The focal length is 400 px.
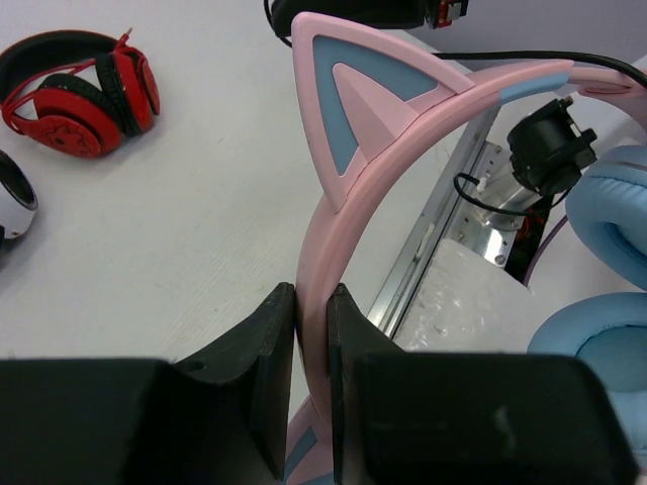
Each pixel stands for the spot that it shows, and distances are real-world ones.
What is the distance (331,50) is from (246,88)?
50.7 centimetres

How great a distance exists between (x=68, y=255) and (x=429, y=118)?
42.5 centimetres

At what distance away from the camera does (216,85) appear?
54.0cm

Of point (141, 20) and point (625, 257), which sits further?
point (141, 20)

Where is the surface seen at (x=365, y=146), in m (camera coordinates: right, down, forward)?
(0.010, -0.025, 0.099)

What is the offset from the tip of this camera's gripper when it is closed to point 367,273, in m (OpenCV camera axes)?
(0.055, 0.014, 0.324)

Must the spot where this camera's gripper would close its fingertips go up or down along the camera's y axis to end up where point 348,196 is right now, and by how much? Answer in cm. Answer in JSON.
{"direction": "up", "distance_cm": 3.0}

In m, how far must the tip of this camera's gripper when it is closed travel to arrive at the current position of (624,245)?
0.130

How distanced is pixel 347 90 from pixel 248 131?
45.5 cm

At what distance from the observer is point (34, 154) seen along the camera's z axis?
17.34 inches

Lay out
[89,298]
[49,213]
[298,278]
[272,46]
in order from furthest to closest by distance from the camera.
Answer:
1. [272,46]
2. [49,213]
3. [89,298]
4. [298,278]

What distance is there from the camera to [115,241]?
42.0cm

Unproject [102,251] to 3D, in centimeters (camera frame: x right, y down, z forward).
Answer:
(-23.6, 0.4, 41.4)

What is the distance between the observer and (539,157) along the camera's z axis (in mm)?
417

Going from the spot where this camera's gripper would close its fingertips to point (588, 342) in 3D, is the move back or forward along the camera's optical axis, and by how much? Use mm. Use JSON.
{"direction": "forward", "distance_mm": 36}

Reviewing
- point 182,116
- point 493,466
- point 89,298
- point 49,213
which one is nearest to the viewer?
point 493,466

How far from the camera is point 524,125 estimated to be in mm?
431

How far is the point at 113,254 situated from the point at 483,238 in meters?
0.442

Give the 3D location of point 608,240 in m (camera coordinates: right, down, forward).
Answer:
(0.118, -0.003, 0.164)

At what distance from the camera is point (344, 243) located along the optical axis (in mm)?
111

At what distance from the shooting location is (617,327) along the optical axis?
18.0cm

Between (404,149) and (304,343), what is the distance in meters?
0.067

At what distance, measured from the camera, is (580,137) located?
15.34 inches

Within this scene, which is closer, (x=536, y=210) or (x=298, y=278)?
(x=298, y=278)

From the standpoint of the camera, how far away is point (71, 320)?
37.9 centimetres

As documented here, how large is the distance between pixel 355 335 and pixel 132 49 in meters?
0.514

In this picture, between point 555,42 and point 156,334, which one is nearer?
point 156,334
